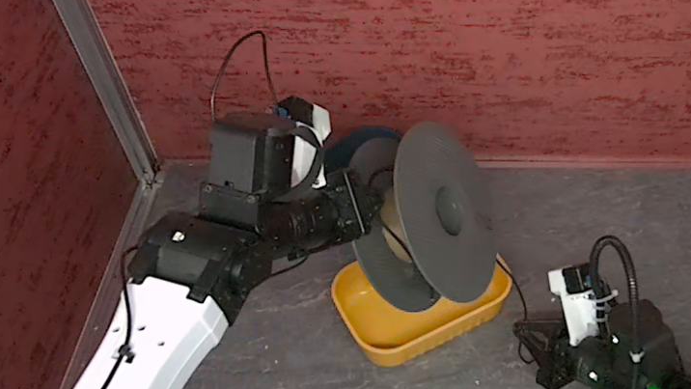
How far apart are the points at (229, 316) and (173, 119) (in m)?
0.79
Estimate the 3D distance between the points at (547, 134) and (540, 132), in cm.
1.3
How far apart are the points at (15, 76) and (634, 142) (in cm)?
95.0
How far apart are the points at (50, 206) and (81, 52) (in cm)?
24.8
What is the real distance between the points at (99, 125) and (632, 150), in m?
0.91
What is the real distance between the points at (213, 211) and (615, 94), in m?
0.78
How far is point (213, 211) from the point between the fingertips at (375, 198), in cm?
22.6
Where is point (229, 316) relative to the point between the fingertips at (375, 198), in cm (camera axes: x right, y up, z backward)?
-8.5, -9.9, 23.0
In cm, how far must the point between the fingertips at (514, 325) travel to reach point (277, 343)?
35.6
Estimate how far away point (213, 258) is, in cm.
50.2
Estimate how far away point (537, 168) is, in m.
1.25
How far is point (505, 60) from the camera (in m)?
1.09
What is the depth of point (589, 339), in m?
0.83
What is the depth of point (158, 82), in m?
1.14
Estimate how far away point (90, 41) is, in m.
1.05
